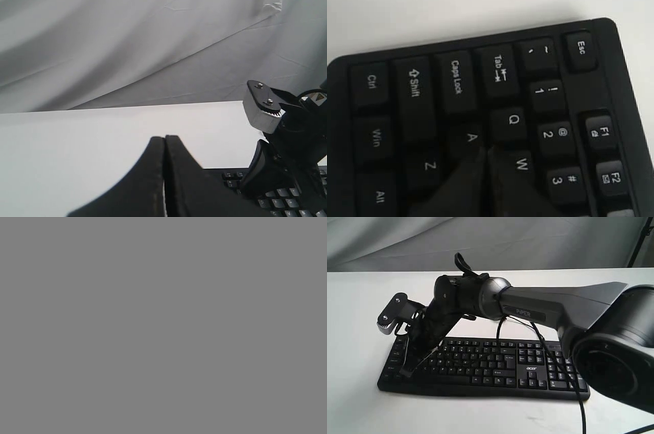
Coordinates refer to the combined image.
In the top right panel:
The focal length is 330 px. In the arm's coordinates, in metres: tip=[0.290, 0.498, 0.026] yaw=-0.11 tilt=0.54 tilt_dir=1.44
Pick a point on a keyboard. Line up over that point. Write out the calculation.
Keyboard: pixel (435, 92)
Going straight down, the gripper lands at: (482, 182)
Gap right in the image ≈ -0.021 m
Gap up in the image ≈ 0.038 m
Image right, in the arm's axes = (cos(yaw), sin(yaw)) = (cos(-0.11), sin(-0.11)) = (0.994, -0.110)
Image up, in the arm's axes = (-sin(yaw), cos(yaw)) = (0.110, 0.994)
Move = gap right × image right + gap up × image up = -0.021 × (0.994, -0.110) + 0.038 × (0.110, 0.994) = (-0.017, 0.040) m
New position = tip + move = (0.290, 0.498) + (-0.017, 0.040) = (0.273, 0.538) m
Distance to move = √((-0.017)² + 0.040²) = 0.043 m
Lined up to begin with (within 0.02 m)? 0.043 ≥ 0.02, so no
